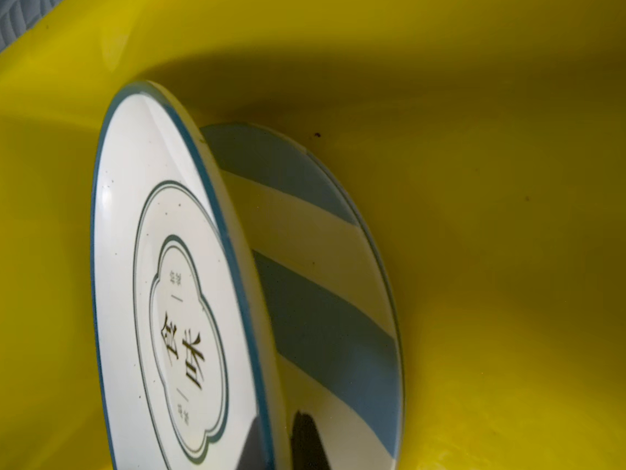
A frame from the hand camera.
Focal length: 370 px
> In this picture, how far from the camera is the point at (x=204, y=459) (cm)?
about 14.8 cm
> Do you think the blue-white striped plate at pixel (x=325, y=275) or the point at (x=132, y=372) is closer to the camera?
the blue-white striped plate at pixel (x=325, y=275)
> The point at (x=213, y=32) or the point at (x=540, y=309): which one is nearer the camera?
the point at (x=213, y=32)
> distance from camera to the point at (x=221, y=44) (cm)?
about 9.8 cm
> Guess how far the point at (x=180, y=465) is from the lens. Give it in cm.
about 16.8 cm
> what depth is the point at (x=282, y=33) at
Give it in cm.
about 8.9 cm
